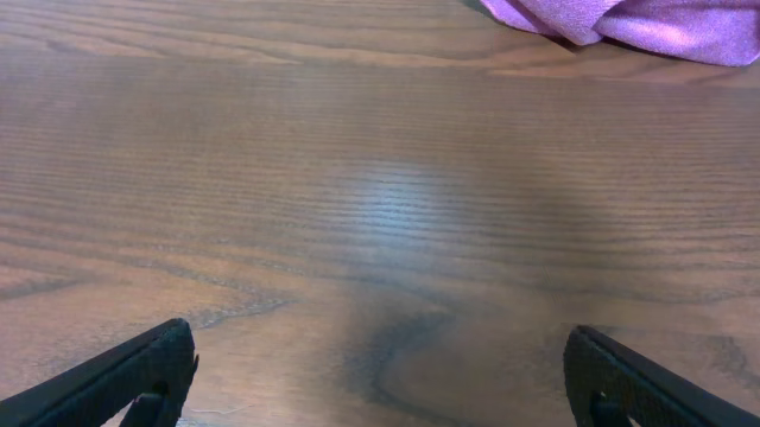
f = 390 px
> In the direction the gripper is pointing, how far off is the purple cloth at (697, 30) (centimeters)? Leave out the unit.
21.8
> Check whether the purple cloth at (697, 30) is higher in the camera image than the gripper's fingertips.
yes
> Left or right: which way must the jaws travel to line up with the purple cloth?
right
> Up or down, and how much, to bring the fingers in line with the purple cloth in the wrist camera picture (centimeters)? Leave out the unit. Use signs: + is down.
-7.6
